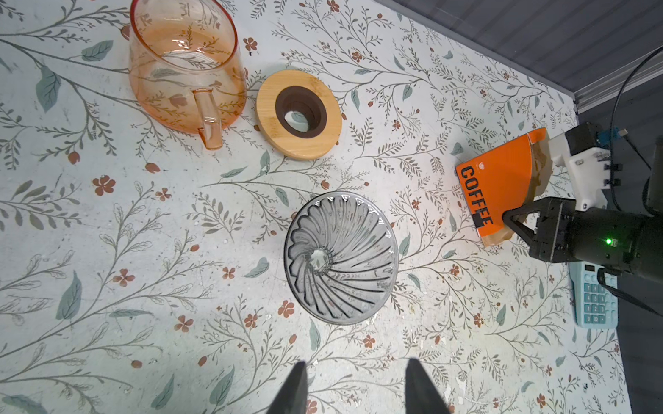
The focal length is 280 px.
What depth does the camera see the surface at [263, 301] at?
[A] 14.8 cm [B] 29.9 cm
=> [B] 29.9 cm
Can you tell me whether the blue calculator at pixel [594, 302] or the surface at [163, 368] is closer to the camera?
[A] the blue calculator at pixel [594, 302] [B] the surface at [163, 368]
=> [B] the surface at [163, 368]
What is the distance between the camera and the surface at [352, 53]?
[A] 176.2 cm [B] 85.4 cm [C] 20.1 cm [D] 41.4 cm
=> [D] 41.4 cm
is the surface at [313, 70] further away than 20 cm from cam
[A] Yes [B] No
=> [A] Yes
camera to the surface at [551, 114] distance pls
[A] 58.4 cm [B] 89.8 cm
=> [A] 58.4 cm
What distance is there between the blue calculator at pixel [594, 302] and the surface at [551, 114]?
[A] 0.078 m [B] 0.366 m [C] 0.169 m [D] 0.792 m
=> [B] 0.366 m
